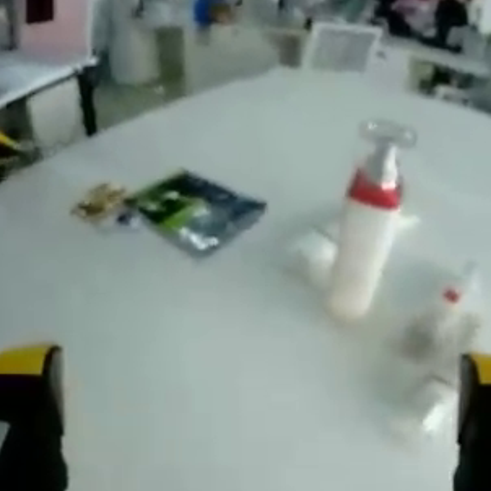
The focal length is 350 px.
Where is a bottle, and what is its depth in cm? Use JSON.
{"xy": [373, 210], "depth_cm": 21.9}
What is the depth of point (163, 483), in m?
0.155
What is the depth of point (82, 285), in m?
0.299
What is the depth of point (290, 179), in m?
0.484
